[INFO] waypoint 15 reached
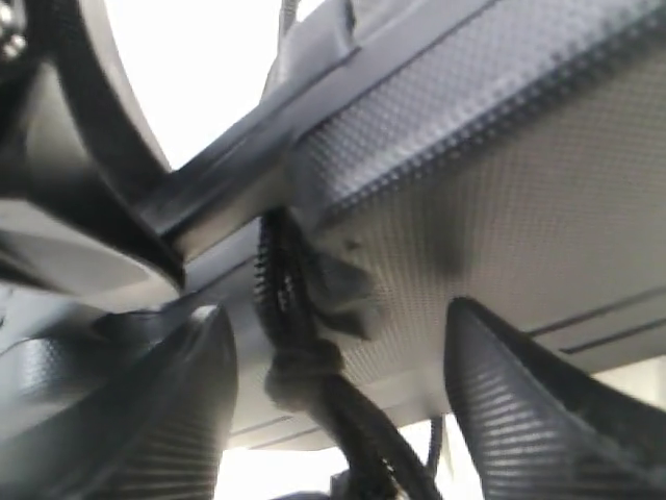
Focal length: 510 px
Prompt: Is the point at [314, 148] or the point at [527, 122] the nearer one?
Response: The point at [527, 122].

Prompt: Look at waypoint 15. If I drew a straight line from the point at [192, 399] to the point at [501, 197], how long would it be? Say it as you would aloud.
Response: Seven centimetres.

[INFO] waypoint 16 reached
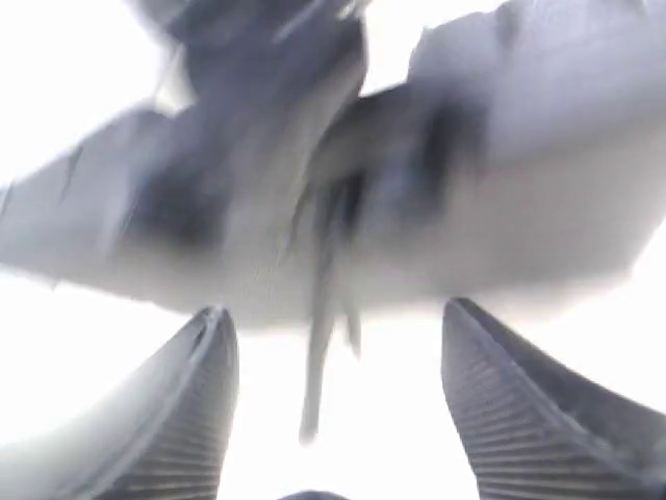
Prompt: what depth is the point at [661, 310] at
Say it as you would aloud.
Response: Twenty-nine centimetres.

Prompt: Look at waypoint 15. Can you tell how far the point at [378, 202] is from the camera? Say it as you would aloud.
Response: Ten centimetres.

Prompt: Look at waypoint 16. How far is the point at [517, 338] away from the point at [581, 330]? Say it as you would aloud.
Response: Twenty-three centimetres.

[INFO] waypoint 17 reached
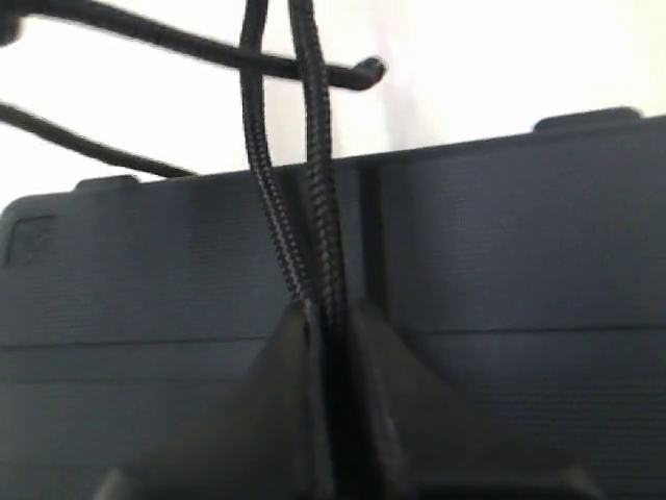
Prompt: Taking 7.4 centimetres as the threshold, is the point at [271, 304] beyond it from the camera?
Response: Yep.

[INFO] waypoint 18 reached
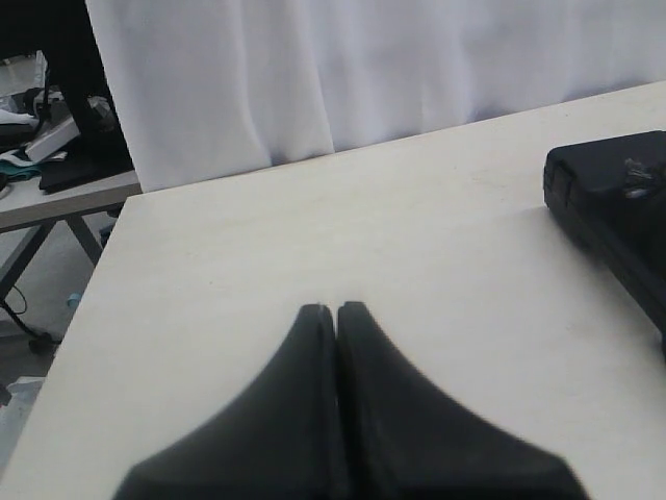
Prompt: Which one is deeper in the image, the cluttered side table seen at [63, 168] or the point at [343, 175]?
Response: The cluttered side table seen at [63, 168].

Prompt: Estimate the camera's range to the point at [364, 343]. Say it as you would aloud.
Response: Nine centimetres.

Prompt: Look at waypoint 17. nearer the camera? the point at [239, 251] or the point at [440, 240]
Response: The point at [440, 240].

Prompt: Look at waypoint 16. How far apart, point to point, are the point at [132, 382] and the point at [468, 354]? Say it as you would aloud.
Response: Six centimetres.

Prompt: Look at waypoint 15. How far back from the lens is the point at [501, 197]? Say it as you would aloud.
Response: Ten centimetres.

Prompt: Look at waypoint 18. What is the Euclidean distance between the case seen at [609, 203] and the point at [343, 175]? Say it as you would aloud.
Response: Thirty-one centimetres.

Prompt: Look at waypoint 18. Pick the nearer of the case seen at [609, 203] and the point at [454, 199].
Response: The case seen at [609, 203].

